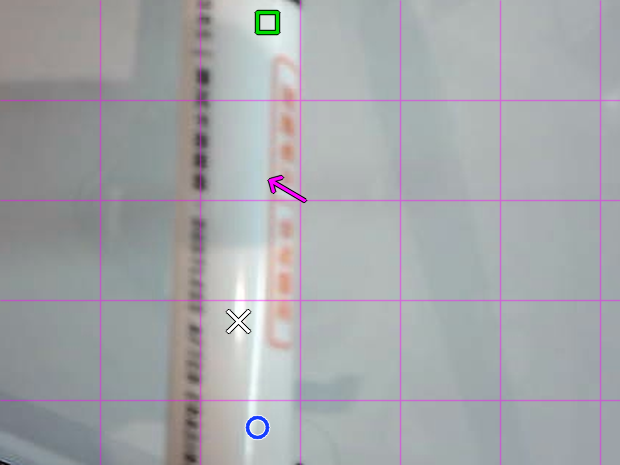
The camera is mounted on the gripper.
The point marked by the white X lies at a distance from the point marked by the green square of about 3.5 centimeters.
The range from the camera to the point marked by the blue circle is 7.8 centimeters.
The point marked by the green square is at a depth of 7.9 centimeters.
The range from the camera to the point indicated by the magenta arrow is 8.0 centimeters.
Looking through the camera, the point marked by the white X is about 7.8 centimeters away.
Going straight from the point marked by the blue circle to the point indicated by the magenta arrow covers 2.9 centimeters.
